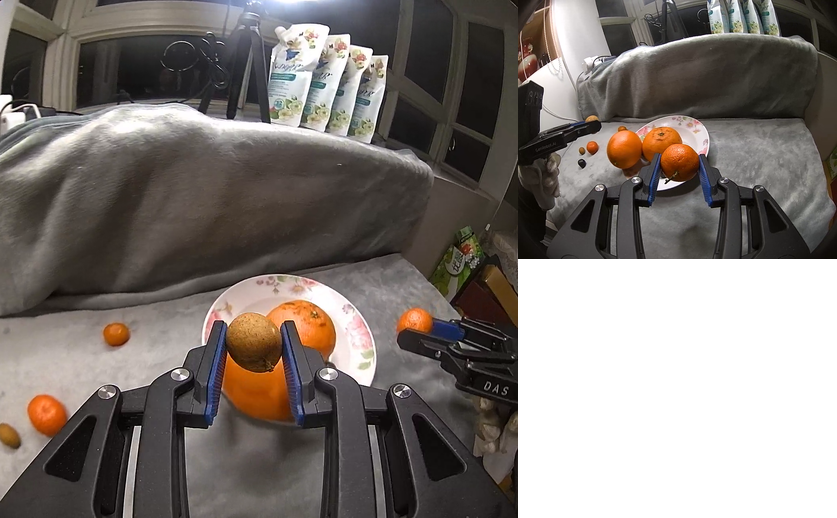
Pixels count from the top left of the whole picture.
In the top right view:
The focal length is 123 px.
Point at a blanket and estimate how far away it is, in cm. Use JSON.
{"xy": [757, 149], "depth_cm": 19.0}
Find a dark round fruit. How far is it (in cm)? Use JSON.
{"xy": [581, 163], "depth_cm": 26.8}
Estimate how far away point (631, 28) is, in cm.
75.5
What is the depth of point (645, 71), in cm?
25.8
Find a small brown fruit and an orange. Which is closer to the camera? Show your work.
Small brown fruit: at (581, 150), depth ≈ 31.7 cm
Orange: at (661, 140), depth ≈ 19.6 cm
Compare the depths: 19.6 < 31.7
Closer to the camera: orange
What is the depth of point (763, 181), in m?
0.14
